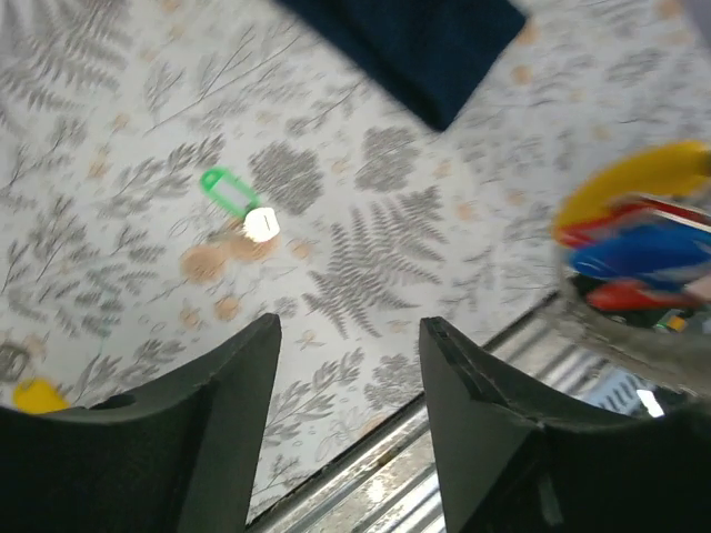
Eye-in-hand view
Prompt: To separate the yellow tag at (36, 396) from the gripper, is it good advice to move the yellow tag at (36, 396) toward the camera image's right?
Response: No

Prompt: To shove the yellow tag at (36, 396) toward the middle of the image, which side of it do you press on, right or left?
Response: Left

